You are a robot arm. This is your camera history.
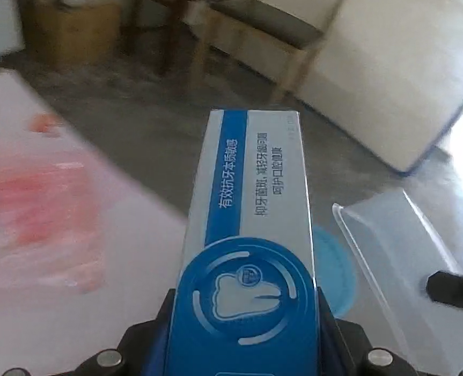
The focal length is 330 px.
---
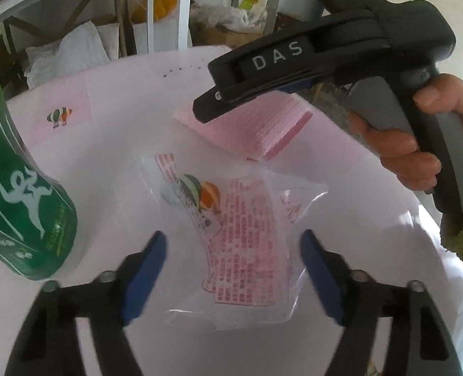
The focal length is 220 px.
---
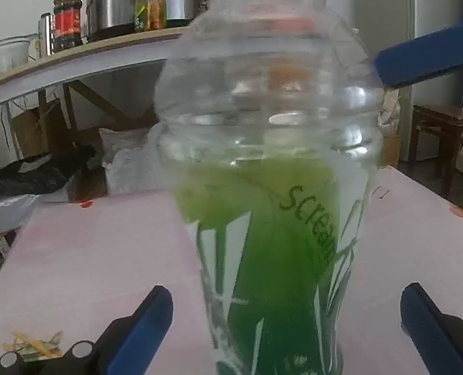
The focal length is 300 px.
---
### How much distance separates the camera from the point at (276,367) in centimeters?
9

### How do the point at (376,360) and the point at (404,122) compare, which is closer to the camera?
point at (376,360)

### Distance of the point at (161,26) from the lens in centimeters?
49

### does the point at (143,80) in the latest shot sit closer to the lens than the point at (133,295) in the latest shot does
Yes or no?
No

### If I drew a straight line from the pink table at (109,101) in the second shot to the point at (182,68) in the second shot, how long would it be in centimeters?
12

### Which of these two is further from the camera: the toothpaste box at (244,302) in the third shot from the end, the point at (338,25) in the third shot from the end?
point at (338,25) in the third shot from the end

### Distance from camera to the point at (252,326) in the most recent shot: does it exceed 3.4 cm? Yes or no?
Yes

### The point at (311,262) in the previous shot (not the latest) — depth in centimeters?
9

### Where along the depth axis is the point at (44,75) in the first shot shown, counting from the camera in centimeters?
122

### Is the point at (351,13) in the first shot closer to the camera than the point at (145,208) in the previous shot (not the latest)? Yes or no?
No

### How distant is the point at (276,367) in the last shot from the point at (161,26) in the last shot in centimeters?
56

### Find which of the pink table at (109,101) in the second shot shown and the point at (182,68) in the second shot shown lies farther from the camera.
point at (182,68) in the second shot shown

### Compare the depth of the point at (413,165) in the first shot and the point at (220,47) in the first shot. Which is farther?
point at (220,47) in the first shot

